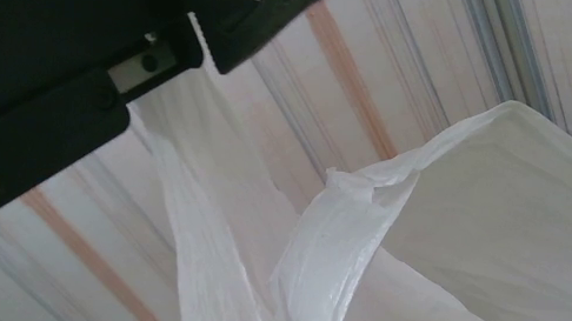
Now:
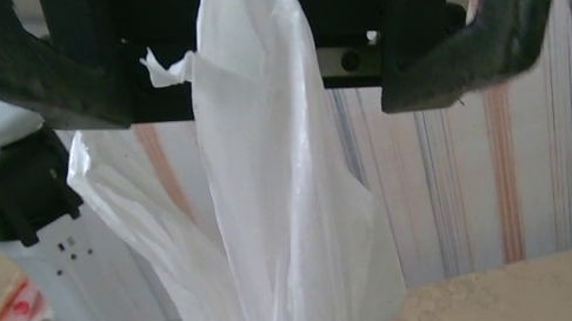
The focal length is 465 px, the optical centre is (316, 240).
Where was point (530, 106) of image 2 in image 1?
[379, 71]
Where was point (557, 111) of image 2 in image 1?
[403, 69]
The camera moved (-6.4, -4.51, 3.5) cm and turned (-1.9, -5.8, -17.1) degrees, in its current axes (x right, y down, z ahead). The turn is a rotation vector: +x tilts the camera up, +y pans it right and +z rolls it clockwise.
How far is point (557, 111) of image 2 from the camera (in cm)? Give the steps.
In image 1: (403, 69)
Lens distortion: small
With the camera's turn undone = (403, 69) rotated by (1.9, 5.8, 17.1) degrees = (505, 88)
Disparity in x = 505 − 557 = -52 px
Pixels from centre = 505 − 316 = 189 px
Depth = (focal length × move right − pixels from centre × move ahead) / disparity = (465 × (-6.4) − 189 × 3.5) / (-52) = (-2976 − 661.5) / (-52) = -3637.5 / (-52) = 70.0 cm
